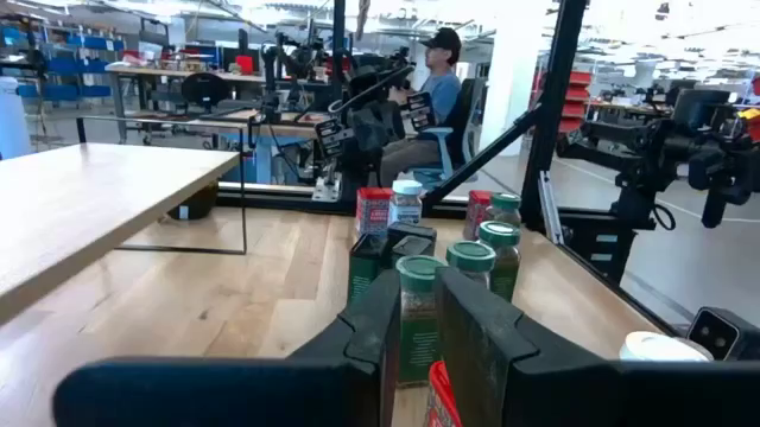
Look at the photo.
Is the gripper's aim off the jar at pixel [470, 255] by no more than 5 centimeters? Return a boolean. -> False
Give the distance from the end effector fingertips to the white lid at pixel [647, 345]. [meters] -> About 0.211 meters straight-line.
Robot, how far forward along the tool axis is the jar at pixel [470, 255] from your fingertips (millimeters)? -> Something like 219 millimeters.
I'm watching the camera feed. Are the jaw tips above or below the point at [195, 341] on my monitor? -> In the frame, the jaw tips are above the point at [195, 341].
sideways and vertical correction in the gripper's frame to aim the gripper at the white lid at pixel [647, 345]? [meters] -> The gripper should go 0.156 meters to the right and 0.102 meters down.
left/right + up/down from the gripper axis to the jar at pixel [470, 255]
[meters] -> The alignment correction needed for the jar at pixel [470, 255] in the gripper's own frame is 0.069 meters to the right and 0.096 meters down.
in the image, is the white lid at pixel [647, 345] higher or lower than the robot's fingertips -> In the image, the white lid at pixel [647, 345] appears lower than the robot's fingertips.
